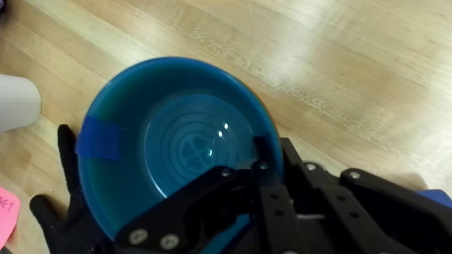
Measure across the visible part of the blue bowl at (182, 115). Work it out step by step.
Actual size ~ 12.3 cm
Edge pixels: (79, 168), (261, 101)
Size in the image = sqrt((261 - 79)**2 + (168 - 101)**2) = 194 px
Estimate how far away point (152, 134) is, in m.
0.20
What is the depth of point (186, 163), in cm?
19.7
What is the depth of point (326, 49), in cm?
20.8
